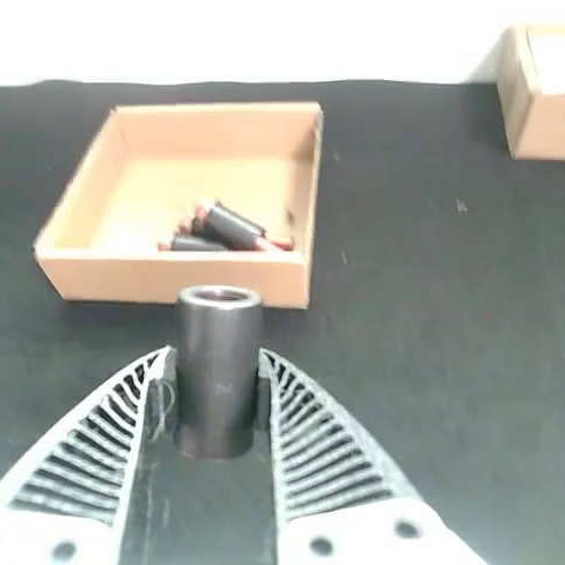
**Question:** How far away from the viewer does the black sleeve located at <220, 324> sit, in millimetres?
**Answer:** 114 millimetres

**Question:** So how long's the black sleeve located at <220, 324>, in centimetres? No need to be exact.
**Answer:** 4 centimetres

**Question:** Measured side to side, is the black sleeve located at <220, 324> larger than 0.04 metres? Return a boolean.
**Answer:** False

